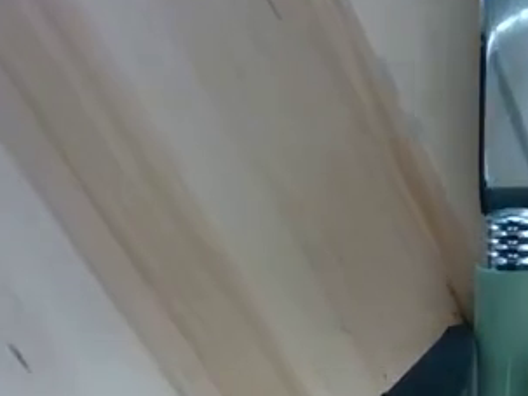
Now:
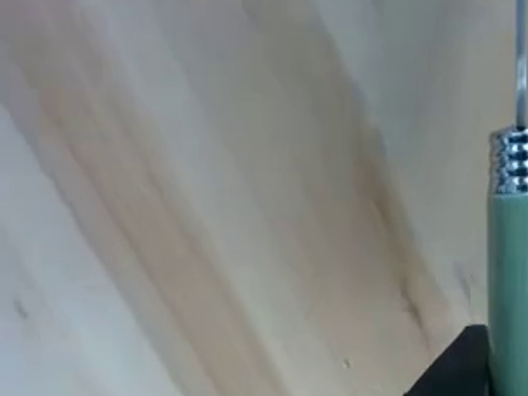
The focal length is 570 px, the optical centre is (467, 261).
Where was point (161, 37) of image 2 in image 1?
[44, 26]
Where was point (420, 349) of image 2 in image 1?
hidden
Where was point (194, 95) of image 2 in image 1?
[99, 102]
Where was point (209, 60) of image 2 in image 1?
[115, 52]
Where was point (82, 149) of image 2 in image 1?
out of view
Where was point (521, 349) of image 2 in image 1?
moved
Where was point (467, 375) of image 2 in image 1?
on the gripper
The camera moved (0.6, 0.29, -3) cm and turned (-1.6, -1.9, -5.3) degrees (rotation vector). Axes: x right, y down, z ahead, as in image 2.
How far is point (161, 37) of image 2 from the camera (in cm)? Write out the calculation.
Match in image 1: (44, 26)
Lens distortion: too large to triangulate
Estimated depth ≈ 11.2 cm
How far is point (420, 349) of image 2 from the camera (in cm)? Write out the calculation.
Match in image 1: hidden, so can't triangulate
Estimated depth ≈ 12.5 cm
